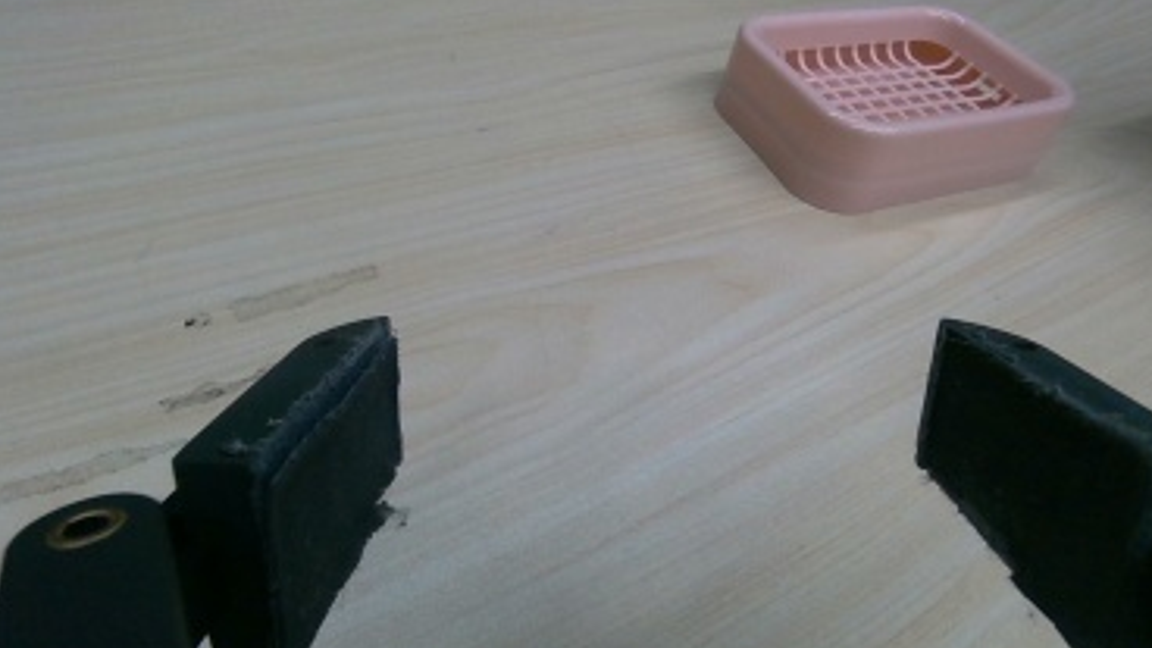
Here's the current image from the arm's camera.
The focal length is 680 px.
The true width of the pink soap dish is 132 mm.
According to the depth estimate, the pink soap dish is 234 mm from the camera.
